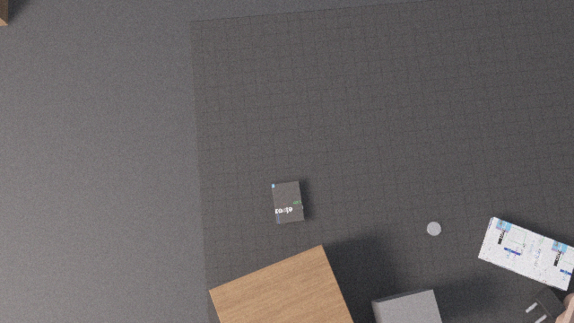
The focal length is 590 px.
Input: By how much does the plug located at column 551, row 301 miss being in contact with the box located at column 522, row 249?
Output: 0.6cm
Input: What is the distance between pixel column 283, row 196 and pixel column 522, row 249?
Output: 33.0cm
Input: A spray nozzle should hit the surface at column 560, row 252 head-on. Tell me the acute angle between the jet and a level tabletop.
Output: 90°
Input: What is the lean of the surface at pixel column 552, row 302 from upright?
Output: 90°
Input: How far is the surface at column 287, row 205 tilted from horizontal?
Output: 0°
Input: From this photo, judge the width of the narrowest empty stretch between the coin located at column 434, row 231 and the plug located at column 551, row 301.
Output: 14.6cm
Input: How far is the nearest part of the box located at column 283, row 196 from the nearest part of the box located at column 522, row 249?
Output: 24.2cm
